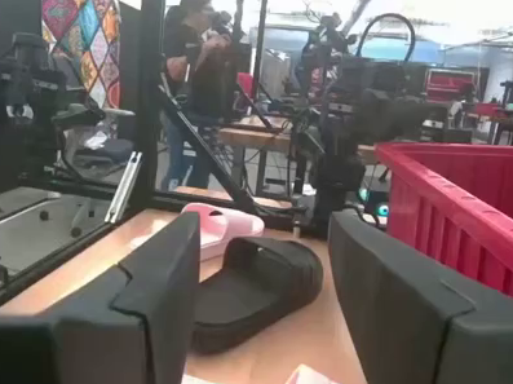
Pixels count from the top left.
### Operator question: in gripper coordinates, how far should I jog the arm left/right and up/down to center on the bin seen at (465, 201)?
15 cm right, 6 cm down

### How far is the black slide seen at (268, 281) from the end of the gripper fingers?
41 cm

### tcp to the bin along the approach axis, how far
16 cm

